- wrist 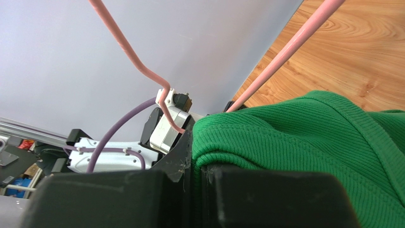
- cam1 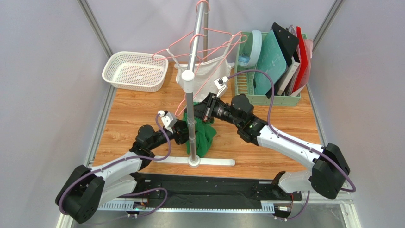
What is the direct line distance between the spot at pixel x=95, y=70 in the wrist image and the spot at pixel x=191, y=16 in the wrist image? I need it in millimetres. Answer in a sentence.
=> My estimate is 340 mm.
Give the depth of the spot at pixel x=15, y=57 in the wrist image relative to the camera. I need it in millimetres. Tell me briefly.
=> Maybe 583 mm.
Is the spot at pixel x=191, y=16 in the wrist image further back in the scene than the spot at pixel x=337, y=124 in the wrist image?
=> yes
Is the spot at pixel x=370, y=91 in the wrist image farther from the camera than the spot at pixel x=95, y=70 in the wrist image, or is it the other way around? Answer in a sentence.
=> The more distant is the spot at pixel x=95, y=70 in the wrist image.
